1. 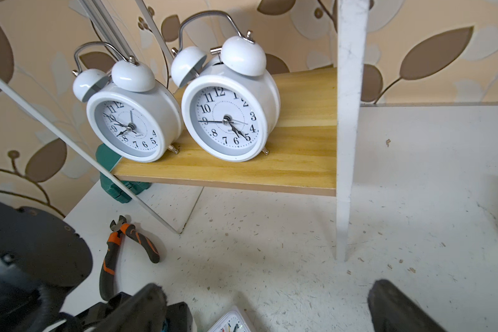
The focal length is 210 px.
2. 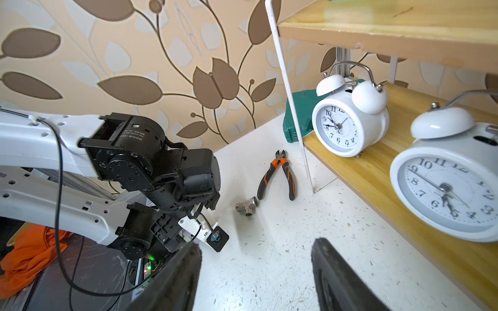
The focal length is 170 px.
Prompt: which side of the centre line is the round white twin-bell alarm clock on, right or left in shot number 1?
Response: Left.

